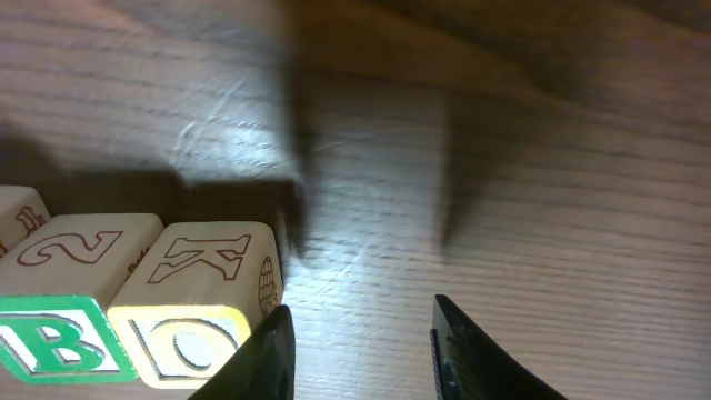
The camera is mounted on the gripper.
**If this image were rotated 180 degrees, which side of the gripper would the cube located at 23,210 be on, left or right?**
Right

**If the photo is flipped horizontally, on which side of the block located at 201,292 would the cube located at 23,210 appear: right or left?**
Right

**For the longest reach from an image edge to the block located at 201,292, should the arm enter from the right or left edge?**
Right

